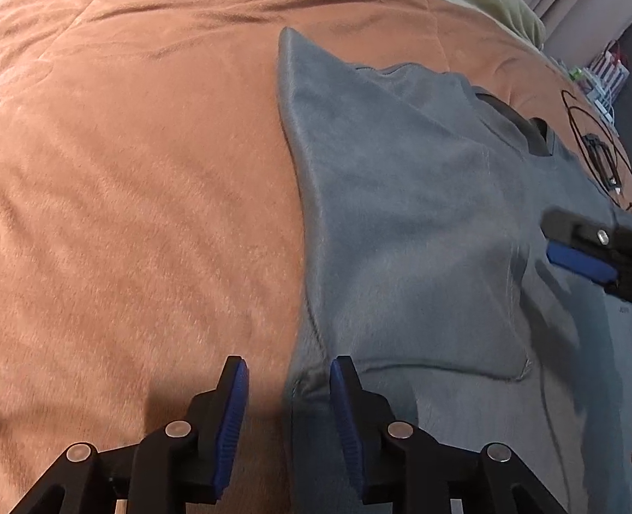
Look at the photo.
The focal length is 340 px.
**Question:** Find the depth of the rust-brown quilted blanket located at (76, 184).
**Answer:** 13 centimetres.

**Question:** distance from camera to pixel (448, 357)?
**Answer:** 15 centimetres.

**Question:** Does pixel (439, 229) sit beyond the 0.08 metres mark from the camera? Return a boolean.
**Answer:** True

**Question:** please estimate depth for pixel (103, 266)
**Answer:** 12 centimetres.

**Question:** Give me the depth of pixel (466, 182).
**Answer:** 22 centimetres.

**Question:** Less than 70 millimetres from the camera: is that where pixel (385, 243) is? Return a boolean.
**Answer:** False

